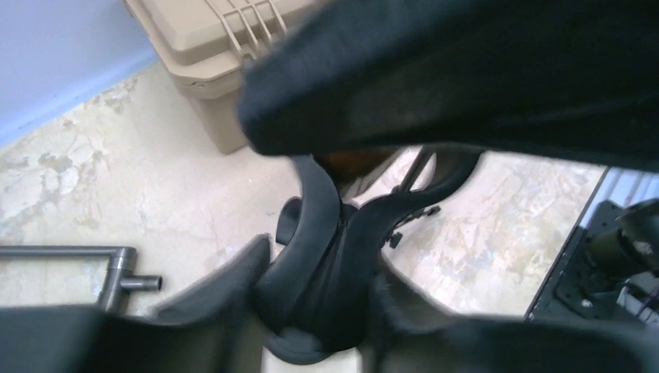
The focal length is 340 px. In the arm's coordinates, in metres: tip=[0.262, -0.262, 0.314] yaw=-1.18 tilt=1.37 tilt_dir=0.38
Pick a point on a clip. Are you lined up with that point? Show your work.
Clip: at (330, 233)
Where the gripper would land if it went straight down: (316, 244)
Gap right in the picture ≈ 0.004 m
Gap up in the picture ≈ -0.014 m (measured in the arm's xy plane; from this camera angle, the point appears above the landing spot)
Picture right, in the arm's axes = (cos(yaw), sin(yaw)) = (cos(-1.18), sin(-1.18)) = (0.381, -0.925)
Picture up, in the arm's axes = (-sin(yaw), cos(yaw)) = (0.925, 0.381)
Move = gap right × picture right + gap up × picture up = 0.004 × (0.381, -0.925) + (-0.014) × (0.925, 0.381) = (-0.011, -0.009) m
Target = tip + move = (0.262, -0.262) + (-0.011, -0.009) = (0.251, -0.271) m
Distance to move = √((-0.011)² + (-0.009)²) = 0.014 m
Lined up (within 0.02 m)? 0.014 < 0.02, so yes
